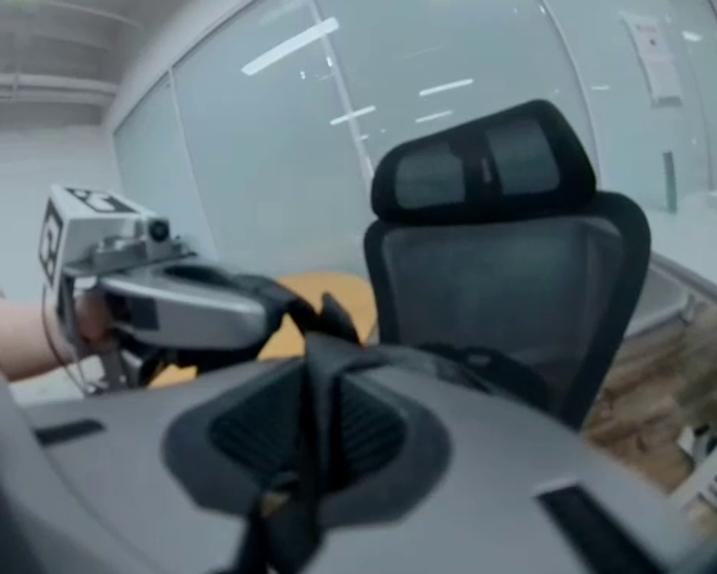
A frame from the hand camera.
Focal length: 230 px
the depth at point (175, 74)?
Around 31.8 inches.
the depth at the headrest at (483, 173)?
Around 13.3 inches.
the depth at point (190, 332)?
Around 4.2 inches.
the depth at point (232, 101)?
Around 34.3 inches.
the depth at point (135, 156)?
Around 44.2 inches.
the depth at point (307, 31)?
Around 26.6 inches.
